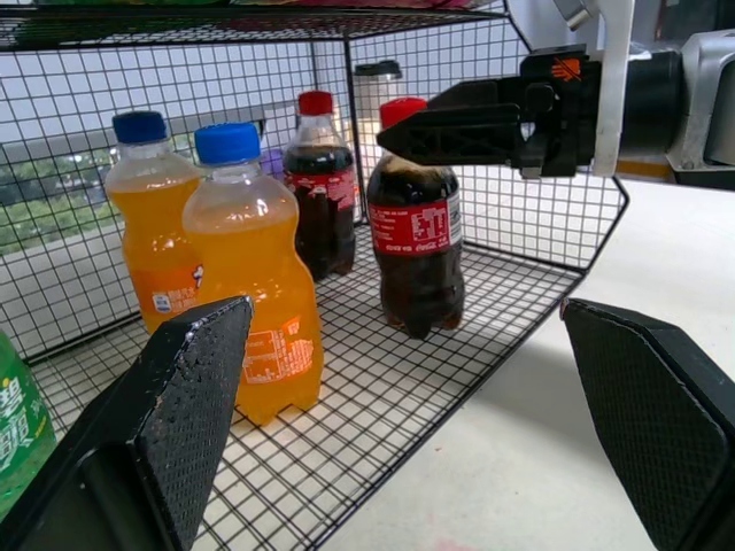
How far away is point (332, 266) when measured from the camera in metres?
0.40

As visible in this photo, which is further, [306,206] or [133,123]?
[306,206]

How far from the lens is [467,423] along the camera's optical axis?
0.25 meters

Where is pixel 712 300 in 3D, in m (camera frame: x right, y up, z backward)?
(0.261, -0.017, -0.339)

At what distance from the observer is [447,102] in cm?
24.0

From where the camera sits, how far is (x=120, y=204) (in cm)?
27.6

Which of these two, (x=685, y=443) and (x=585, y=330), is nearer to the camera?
(x=685, y=443)

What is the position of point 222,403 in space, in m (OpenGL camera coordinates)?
(-0.026, -0.023, -0.082)

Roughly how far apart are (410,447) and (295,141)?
25.0cm

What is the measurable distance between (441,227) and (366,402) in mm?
115

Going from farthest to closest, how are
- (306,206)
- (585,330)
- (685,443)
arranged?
(306,206) > (585,330) > (685,443)

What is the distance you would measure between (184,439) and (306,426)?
0.645ft

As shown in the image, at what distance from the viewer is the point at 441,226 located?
0.925ft

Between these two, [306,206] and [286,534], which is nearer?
[286,534]

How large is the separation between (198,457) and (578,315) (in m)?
0.08

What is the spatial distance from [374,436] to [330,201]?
7.73 inches

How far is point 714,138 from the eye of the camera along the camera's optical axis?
0.19 m

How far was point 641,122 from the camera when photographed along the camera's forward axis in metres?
0.20

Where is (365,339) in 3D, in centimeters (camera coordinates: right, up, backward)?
(-0.1, -4.4, -32.5)

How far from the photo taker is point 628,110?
19.8cm

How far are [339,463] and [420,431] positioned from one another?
0.05 metres

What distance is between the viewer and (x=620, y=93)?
0.624 ft

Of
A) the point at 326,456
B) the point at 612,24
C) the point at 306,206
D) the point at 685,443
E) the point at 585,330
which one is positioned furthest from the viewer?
the point at 306,206
